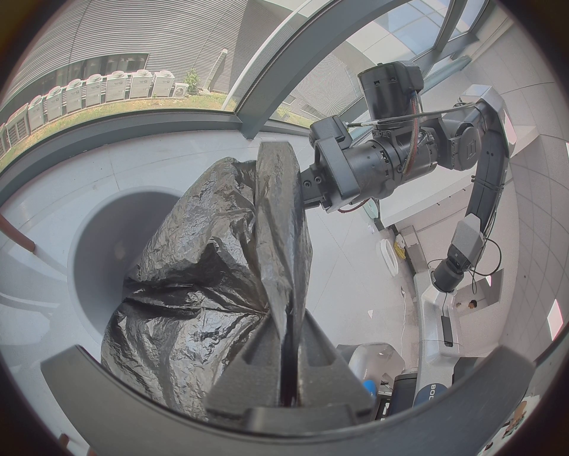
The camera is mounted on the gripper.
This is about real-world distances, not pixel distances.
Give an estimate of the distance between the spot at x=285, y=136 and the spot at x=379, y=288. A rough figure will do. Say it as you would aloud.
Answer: One hundred fifty-three centimetres.
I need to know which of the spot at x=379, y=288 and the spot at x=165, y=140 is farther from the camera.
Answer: The spot at x=379, y=288.
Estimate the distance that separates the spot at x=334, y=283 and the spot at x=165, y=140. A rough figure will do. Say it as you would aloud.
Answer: Ninety-nine centimetres.
